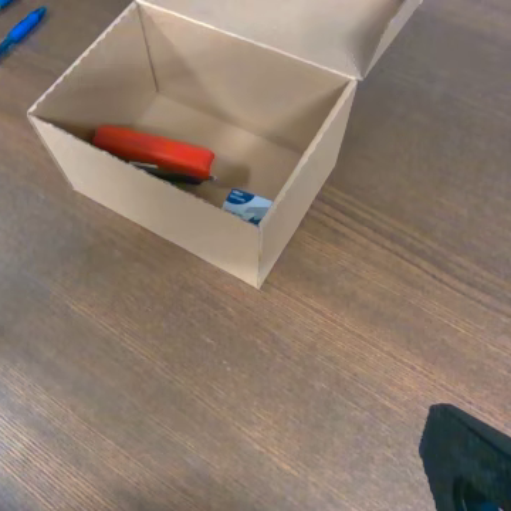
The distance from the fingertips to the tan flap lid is 329mm.
